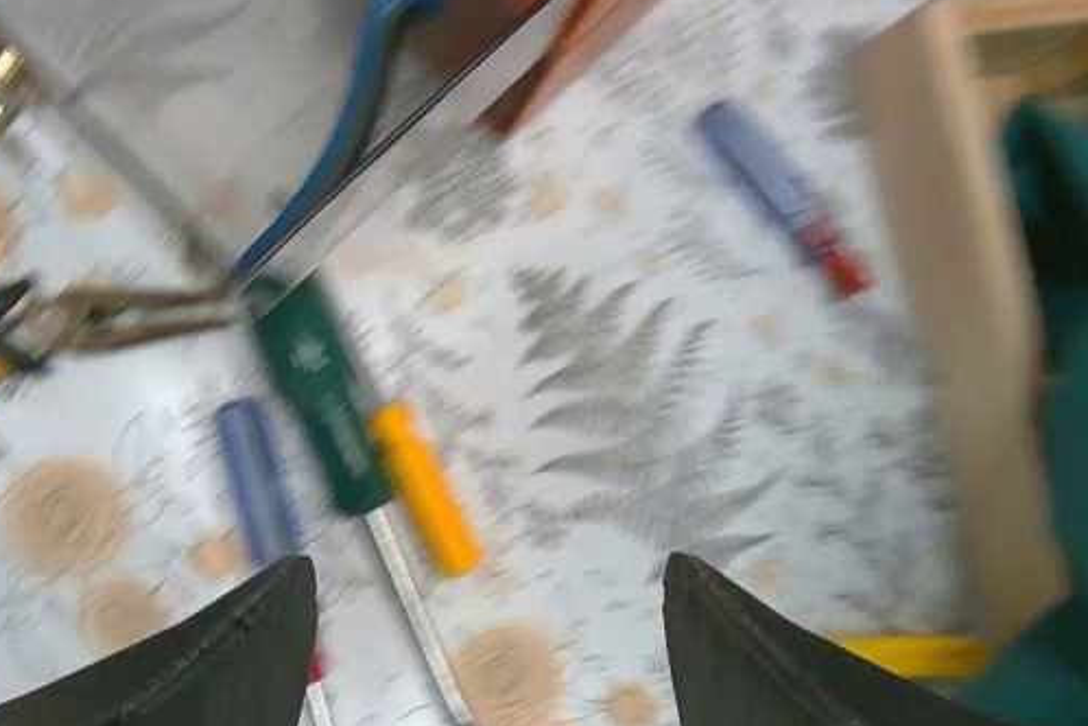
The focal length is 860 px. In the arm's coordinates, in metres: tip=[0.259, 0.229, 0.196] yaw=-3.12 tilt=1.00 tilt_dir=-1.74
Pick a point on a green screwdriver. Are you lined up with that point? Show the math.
Green screwdriver: pixel (309, 357)
Where the gripper would land if lowered vertically: (364, 562)
Gap right in the image ≈ -0.023 m
Gap up in the image ≈ 0.072 m
Image right, in the arm's axes = (cos(yaw), sin(yaw)) = (cos(-3.12), sin(-3.12)) = (-1.000, -0.022)
Image up, in the arm's axes = (-sin(yaw), cos(yaw)) = (0.022, -1.000)
Move = gap right * image right + gap up * image up = -0.023 * (-1.000, -0.022) + 0.072 * (0.022, -1.000) = (0.025, -0.071) m
Target = tip + move = (0.259, 0.229) + (0.025, -0.071) = (0.284, 0.158) m
Distance to move = sqrt(0.025^2 + (-0.071)^2) = 0.075 m
Lined up (within 0.02 m)? 0.075 >= 0.02, so no
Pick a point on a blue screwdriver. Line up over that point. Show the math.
Blue screwdriver: pixel (261, 493)
Where the gripper would land if lowered vertically: (364, 562)
Gap right in the image ≈ -0.038 m
Gap up in the image ≈ 0.025 m
Image right, in the arm's axes = (cos(yaw), sin(yaw)) = (cos(-3.12), sin(-3.12)) = (-1.000, -0.022)
Image up, in the arm's axes = (-sin(yaw), cos(yaw)) = (0.022, -1.000)
Move = gap right * image right + gap up * image up = -0.038 * (-1.000, -0.022) + 0.025 * (0.022, -1.000) = (0.039, -0.024) m
Target = tip + move = (0.259, 0.229) + (0.039, -0.024) = (0.298, 0.205) m
Distance to move = sqrt(0.039^2 + (-0.024)^2) = 0.046 m
Already lined up (within 0.02 m)? 0.046 >= 0.02, so no
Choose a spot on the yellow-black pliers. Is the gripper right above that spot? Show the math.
Yellow-black pliers: pixel (27, 329)
Where the gripper would land if lowered vertically: (364, 562)
Gap right in the image ≈ -0.117 m
Gap up in the image ≈ 0.080 m
Image right, in the arm's axes = (cos(yaw), sin(yaw)) = (cos(-3.12), sin(-3.12)) = (-1.000, -0.022)
Image up, in the arm's axes = (-sin(yaw), cos(yaw)) = (0.022, -1.000)
Move = gap right * image right + gap up * image up = -0.117 * (-1.000, -0.022) + 0.080 * (0.022, -1.000) = (0.119, -0.077) m
Target = tip + move = (0.259, 0.229) + (0.119, -0.077) = (0.378, 0.152) m
Distance to move = sqrt(0.119^2 + (-0.077)^2) = 0.142 m
Lined up (within 0.02 m)? 0.142 >= 0.02, so no
